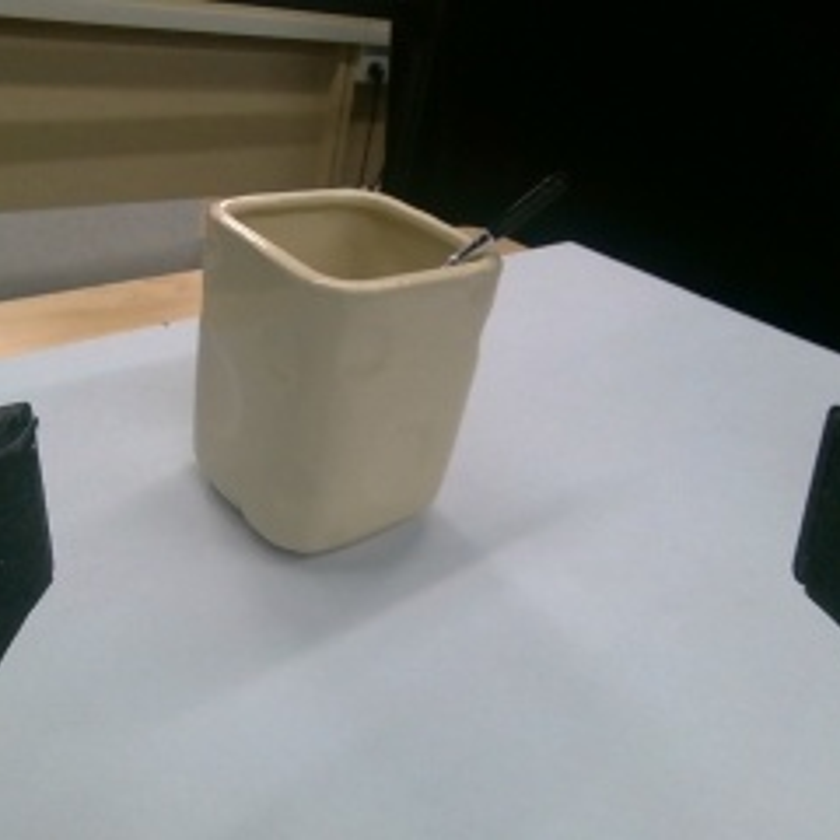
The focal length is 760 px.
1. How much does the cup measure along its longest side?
About 137 mm
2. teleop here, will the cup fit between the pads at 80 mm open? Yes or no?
No
